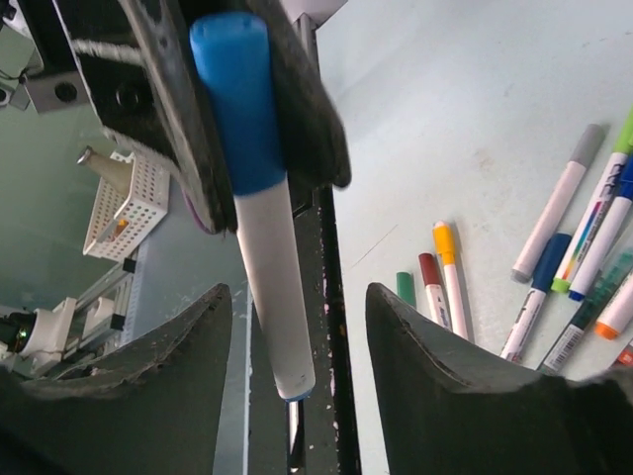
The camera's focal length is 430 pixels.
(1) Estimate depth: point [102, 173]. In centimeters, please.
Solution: It's roughly 83.3 cm from the lens.
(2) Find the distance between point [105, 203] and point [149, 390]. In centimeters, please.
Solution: Estimated: 102.0 cm.
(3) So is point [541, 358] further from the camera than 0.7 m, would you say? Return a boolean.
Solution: False
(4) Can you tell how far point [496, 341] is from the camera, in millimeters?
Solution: That's 304 mm.
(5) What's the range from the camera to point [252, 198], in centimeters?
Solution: 8.4 cm or so.
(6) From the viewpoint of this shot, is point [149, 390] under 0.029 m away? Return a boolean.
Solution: False
